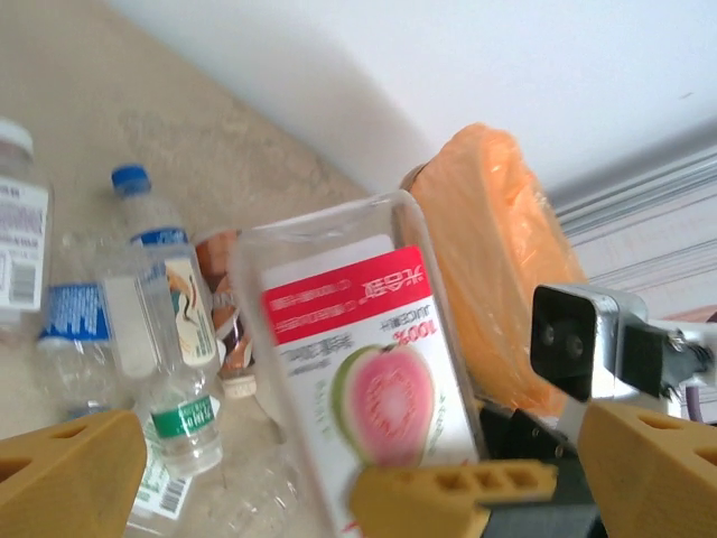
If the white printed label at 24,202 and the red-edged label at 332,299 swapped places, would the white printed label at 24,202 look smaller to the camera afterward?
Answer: no
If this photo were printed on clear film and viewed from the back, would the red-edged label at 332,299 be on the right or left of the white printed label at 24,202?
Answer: left
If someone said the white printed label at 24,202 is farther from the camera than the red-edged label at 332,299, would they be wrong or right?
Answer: right
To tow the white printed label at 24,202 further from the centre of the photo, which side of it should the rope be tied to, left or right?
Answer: left
